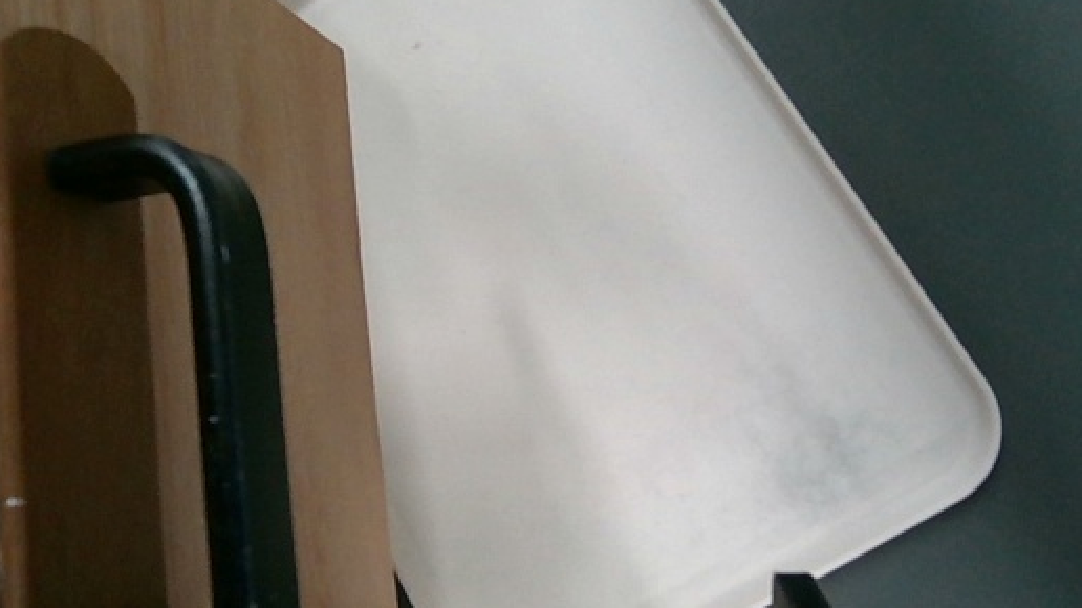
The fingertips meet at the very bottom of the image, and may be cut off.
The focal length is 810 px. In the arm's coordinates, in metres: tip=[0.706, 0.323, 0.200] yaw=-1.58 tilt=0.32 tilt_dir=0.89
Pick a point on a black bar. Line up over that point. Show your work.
Black bar: at (242, 497)
Spot straight below the gripper: (681, 460)
Offset right in the picture: about -0.028 m
Offset up in the picture: about 0.024 m (as if seen from straight overhead; perspective puts the point's pixel below the landing spot)
Picture right, in the arm's axes = (cos(yaw), sin(yaw)) = (cos(-1.58), sin(-1.58)) = (-0.009, -1.000)
Picture up, in the arm's axes = (-sin(yaw), cos(yaw)) = (1.000, -0.009)
Move = offset right * picture right + offset up * picture up = -0.028 * (-0.009, -1.000) + 0.024 * (1.000, -0.009) = (0.024, 0.028) m
Goal = tip + move = (0.706, 0.323) + (0.024, 0.028) = (0.730, 0.351) m
Distance to move = sqrt(0.024^2 + 0.028^2) = 0.037 m
Lined up to begin with (within 0.02 m)? 0.037 >= 0.02, so no
